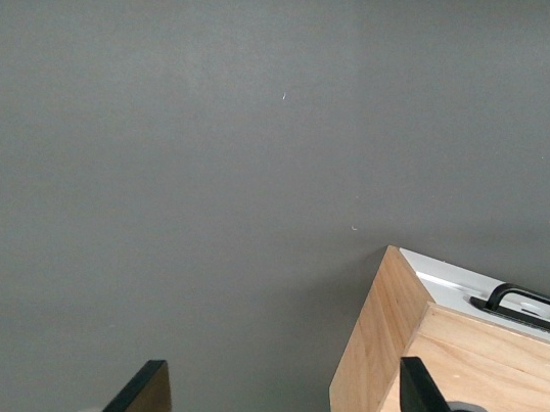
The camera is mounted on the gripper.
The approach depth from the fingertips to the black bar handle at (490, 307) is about 0.262 m.
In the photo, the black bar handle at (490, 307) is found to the right of the gripper.
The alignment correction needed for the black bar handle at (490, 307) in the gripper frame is 0.205 m to the right and 0.040 m down.
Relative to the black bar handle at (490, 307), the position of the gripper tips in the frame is lower.
